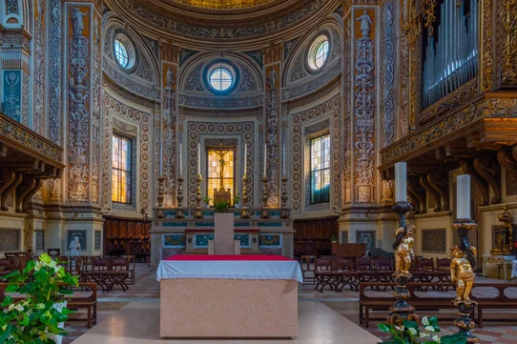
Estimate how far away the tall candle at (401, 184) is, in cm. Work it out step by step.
Endpoints: (400, 161), (401, 202)
Actual span ≈ 35.4 cm
Apparent span = √((401 − 400)² + (202 − 161)²) = 41 px
Focal length ≈ 490 px
Depth = focal length × actual span / apparent span = 490 × 35.4 / 41 = 423.1 cm
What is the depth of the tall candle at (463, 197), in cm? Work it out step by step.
Endpoints: (463, 174), (463, 220)
Actual span ≈ 34.1 cm
Apparent span = 220 − 174 = 46 px
Depth = focal length × actual span / apparent span = 490 × 34.1 / 46 = 363.2 cm
